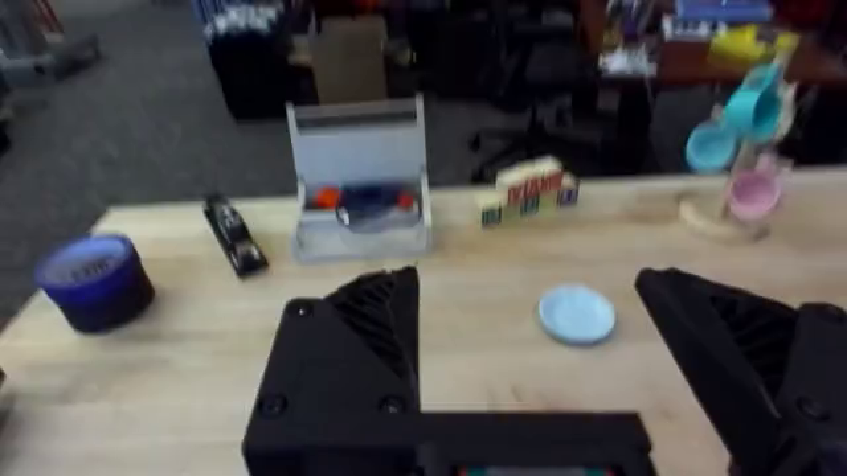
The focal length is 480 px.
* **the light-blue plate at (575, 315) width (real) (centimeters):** 8
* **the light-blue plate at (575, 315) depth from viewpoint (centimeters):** 53
